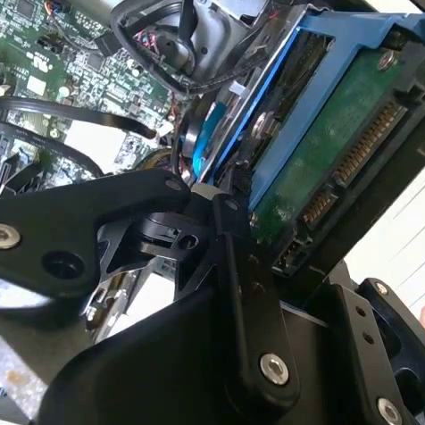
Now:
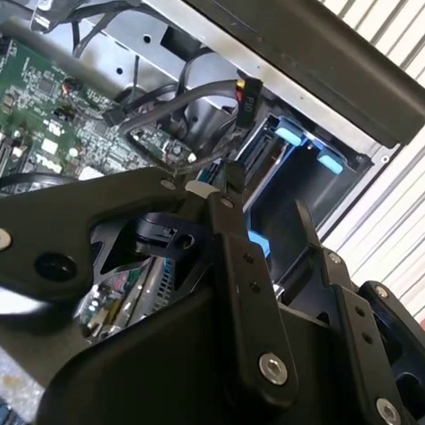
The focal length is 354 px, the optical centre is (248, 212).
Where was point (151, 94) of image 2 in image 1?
[152, 15]
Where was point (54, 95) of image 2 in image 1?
[37, 20]
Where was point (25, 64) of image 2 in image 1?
out of view
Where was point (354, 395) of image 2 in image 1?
on the gripper
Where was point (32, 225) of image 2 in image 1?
on the gripper
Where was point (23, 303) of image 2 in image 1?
on the gripper
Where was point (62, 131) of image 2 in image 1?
[49, 67]
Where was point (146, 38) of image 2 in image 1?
out of view
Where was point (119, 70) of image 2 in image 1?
out of view
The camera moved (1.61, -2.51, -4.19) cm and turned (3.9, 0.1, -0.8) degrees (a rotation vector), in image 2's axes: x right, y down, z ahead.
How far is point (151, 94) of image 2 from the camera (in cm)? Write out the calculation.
In image 1: (152, 15)
Lens distortion: small
Without the rotation = (152, 15) rotated by (-3.9, -0.1, 0.8) degrees = (157, 44)
Disparity in y = 44 − 94 = -50 px
Pixels from centre = 44 − 212 = -168 px
Depth = (focal length × move down − pixels from centre × move ahead) ÷ disparity = (354 × (-2.51) − (-168) × (-4.19)) ÷ (-50) = (-888.54 − 703.92) ÷ (-50) = -1592.46 ÷ (-50) = 31.8 cm
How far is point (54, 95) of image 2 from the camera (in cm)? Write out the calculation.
In image 1: (37, 20)
Lens distortion: small
Without the rotation = (37, 20) rotated by (-3.9, -0.1, 0.8) degrees = (46, 47)
Disparity in y = 47 − 95 = -48 px
Pixels from centre = 47 − 212 = -165 px
Depth = (focal length × move down − pixels from centre × move ahead) ÷ disparity = (354 × (-2.51) − (-165) × (-4.19)) ÷ (-48) = (-888.54 − 691.35) ÷ (-48) = -1579.89 ÷ (-48) = 32.9 cm
